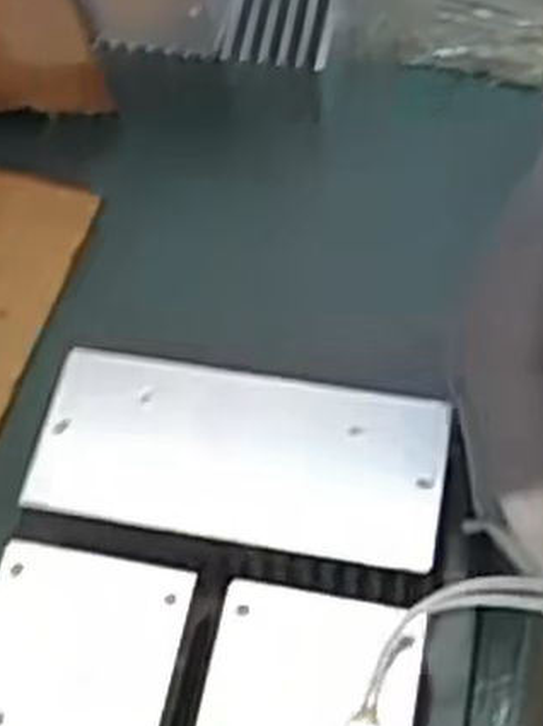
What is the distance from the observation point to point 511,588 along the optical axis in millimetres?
304

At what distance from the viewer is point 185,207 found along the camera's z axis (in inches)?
18.12

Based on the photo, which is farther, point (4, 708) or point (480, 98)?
point (480, 98)

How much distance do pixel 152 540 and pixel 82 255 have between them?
5.78 inches

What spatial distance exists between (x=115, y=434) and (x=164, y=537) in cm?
3.5

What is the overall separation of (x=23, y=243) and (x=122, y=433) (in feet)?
0.428

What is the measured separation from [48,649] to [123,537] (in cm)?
3.5

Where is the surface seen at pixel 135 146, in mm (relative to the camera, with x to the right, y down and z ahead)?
(-53, -85, 466)

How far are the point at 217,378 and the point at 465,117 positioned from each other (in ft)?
0.565

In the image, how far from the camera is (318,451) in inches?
13.79

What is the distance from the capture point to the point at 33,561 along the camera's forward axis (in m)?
0.346

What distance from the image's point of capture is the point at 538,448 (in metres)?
0.291

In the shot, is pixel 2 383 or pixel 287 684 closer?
pixel 287 684

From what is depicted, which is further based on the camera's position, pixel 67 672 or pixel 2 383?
pixel 2 383

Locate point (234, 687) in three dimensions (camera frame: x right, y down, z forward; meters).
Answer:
(-0.009, 0.084, 0.327)

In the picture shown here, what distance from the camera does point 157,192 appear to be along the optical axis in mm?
462

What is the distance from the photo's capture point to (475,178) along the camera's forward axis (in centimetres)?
45.6

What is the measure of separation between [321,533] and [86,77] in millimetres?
211

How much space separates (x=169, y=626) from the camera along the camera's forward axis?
1.101 feet

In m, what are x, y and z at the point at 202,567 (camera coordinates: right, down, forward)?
(-0.019, 0.056, 0.340)

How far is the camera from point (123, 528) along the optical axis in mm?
346

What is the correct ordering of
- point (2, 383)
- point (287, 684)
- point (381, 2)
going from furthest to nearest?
point (381, 2), point (2, 383), point (287, 684)

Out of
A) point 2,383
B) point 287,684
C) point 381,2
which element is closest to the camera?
point 287,684
